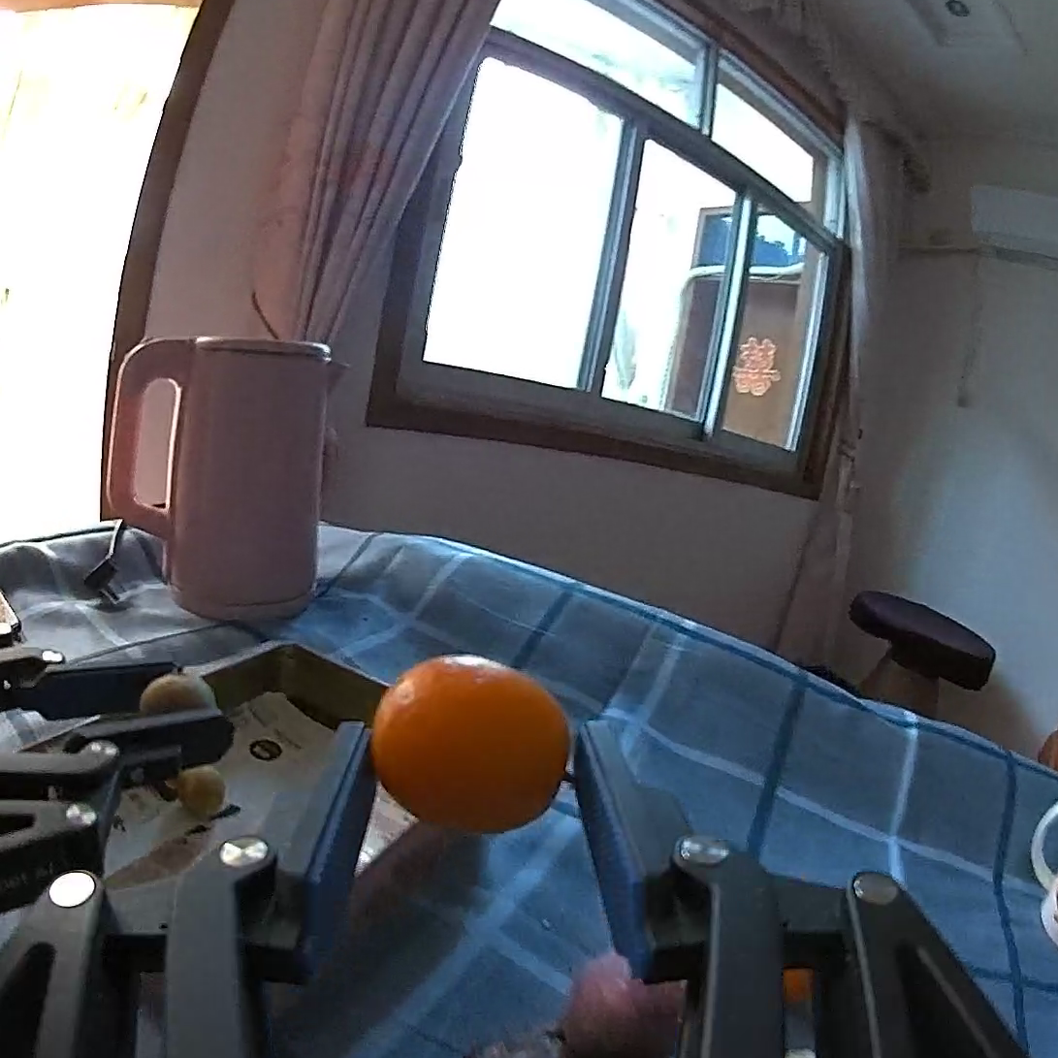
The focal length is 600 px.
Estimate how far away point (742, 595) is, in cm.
210.9
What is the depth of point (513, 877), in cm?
25.9
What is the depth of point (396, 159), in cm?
90.5
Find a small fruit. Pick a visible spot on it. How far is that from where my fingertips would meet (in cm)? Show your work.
Where the fingertips would meet: pixel (475, 751), depth ≈ 12.9 cm
Small fruit: pixel (469, 744), depth ≈ 10.4 cm
Forward = object depth − fingertip depth = 10.4 − 12.9 = -2.5 cm
Right of the fingertips ≈ -0.1 cm
Down from the fingertips ≈ -0.8 cm
Straight-line distance = √(forward² + right² + down²) = √((-2.5)² + (-0.1)² + (-0.8)²) = 2.6 cm
